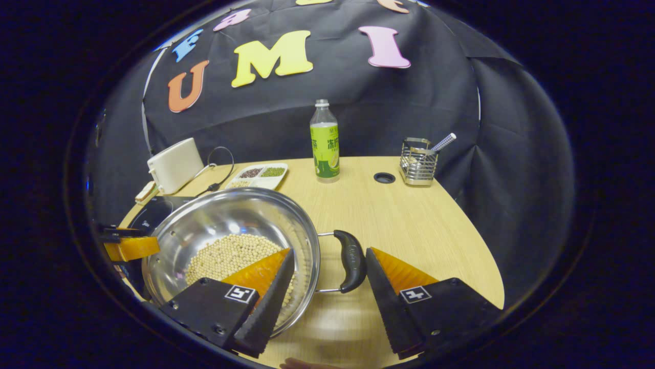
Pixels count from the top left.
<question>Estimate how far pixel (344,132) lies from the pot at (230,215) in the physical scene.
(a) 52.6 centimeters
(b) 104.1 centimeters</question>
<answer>(a)</answer>
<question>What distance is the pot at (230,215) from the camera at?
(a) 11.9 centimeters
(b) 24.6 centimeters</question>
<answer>(b)</answer>
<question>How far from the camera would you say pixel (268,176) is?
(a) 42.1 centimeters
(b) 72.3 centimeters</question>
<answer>(a)</answer>
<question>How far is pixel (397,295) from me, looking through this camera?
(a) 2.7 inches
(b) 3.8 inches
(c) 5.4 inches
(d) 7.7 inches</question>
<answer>(a)</answer>
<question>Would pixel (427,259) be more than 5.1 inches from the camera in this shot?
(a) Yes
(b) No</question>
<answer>(a)</answer>
